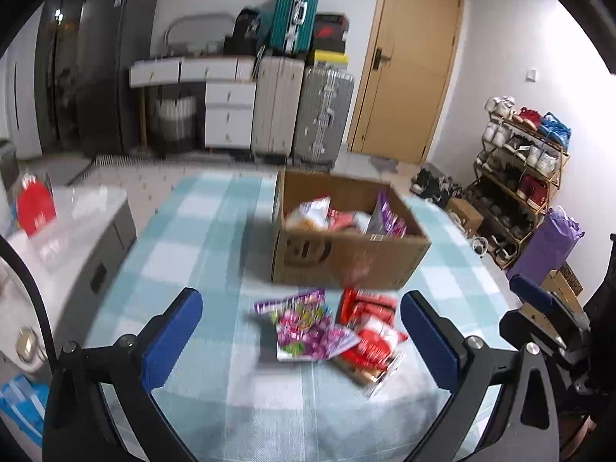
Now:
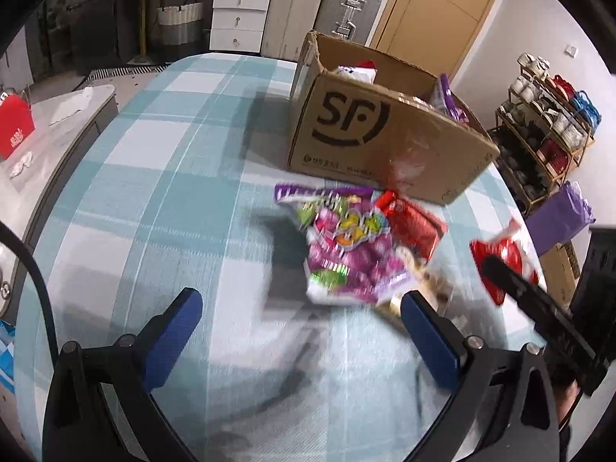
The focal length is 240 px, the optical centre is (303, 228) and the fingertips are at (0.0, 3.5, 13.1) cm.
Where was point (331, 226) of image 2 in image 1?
[294, 319]
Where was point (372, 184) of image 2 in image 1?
[334, 285]
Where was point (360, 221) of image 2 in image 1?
[311, 313]
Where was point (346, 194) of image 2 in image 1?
[309, 297]
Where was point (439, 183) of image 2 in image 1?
[386, 276]
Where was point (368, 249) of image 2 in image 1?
[317, 328]
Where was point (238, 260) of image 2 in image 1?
[241, 345]
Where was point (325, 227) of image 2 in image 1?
[288, 321]
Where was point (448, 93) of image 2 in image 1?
[384, 208]
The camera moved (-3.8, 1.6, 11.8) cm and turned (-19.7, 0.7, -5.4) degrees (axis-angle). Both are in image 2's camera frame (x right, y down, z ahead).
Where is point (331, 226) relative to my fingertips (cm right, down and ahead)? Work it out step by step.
Same point in image 1: (294, 319)
Lens distortion: small
With the camera's turn undone = (294, 319) rotated by (19.7, -0.7, 5.4) degrees = (287, 231)
Shift in x = 287 - 331 = -44 px
Pixels from centre = 287 - 303 = -16 px
Depth = (focal length * move right - pixels from centre * move ahead) / shift = (240 * (-3.8) - (-16) * 11.8) / (-44) = (-912 - (-188.8)) / (-44) = -723.2 / (-44) = 16.4 cm
Right of the camera = (x - centre x) * depth / focal length = (331 - 303) * 16.4 / 240 = 1.9 cm
Down from the camera = (y - centre y) * depth / focal length = (226 - 228) * 16.4 / 240 = -0.1 cm
Offset = (right, down, depth) - fingertips = (1.9, -0.1, 16.4) - (0.0, 3.5, 13.1) = (1.9, -3.6, 3.3) cm
If I closed now, would that point be between the fingertips? no
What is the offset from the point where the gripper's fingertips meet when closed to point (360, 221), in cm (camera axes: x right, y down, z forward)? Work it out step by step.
Same point in image 1: (311, 313)
Lens distortion: small
With the camera's turn undone = (311, 313) rotated by (19.7, -0.7, 5.4) degrees = (304, 227)
Shift in x = 304 - 360 = -56 px
Pixels from centre = 304 - 303 = 1 px
Depth = (focal length * move right - pixels from centre * move ahead) / shift = (240 * (-3.8) - 1 * 11.8) / (-56) = (-912 - 11.8) / (-56) = -923.8 / (-56) = 16.5 cm
Right of the camera = (x - centre x) * depth / focal length = (360 - 303) * 16.5 / 240 = 3.9 cm
Down from the camera = (y - centre y) * depth / focal length = (221 - 228) * 16.5 / 240 = -0.5 cm
Offset = (right, down, depth) - fingertips = (3.9, -0.5, 16.5) - (0.0, 3.5, 13.1) = (3.9, -4.0, 3.4) cm
If I closed now, would that point be between the fingertips? no
